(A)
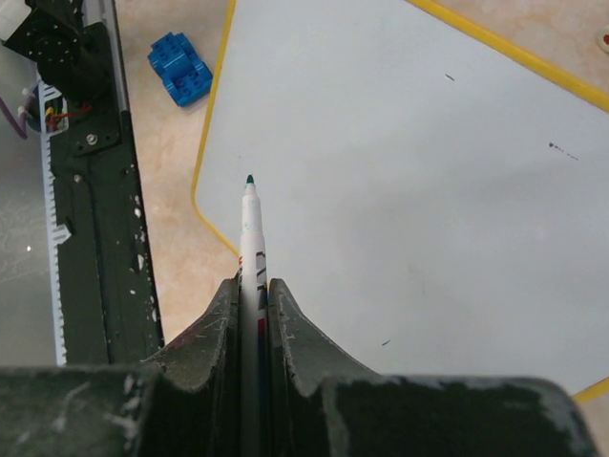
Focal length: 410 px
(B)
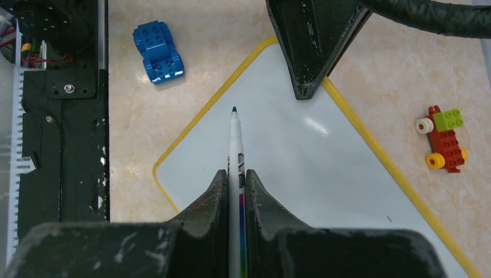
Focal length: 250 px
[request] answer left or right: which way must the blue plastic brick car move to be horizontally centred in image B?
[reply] right
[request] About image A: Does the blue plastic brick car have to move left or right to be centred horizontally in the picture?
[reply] right
